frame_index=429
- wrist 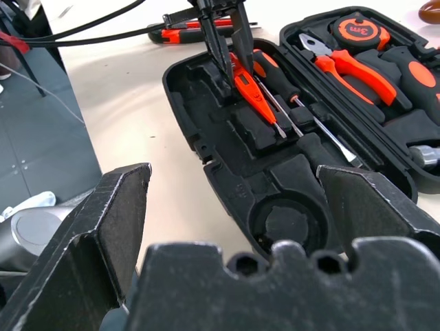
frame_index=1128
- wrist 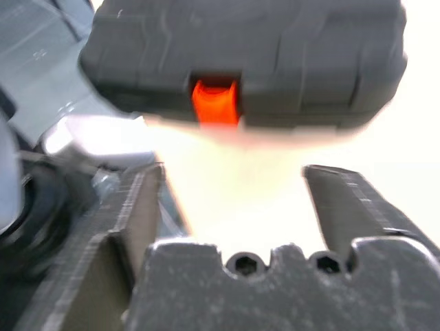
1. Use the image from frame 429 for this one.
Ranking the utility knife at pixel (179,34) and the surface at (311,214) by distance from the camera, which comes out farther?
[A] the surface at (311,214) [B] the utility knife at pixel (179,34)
B
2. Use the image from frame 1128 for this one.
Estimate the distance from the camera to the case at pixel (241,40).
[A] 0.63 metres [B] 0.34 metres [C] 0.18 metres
C
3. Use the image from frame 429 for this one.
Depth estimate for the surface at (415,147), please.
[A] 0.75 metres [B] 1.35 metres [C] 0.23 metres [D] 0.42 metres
C
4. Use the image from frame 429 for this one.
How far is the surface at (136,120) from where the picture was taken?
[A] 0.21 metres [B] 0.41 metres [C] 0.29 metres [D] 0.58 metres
C
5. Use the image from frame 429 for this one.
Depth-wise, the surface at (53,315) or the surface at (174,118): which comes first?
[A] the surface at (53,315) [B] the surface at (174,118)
A
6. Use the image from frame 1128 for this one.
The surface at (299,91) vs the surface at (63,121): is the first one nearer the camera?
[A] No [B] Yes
B
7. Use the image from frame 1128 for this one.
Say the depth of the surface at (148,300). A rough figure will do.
0.05 metres
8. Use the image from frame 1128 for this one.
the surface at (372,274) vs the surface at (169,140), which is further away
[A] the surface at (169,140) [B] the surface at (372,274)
A
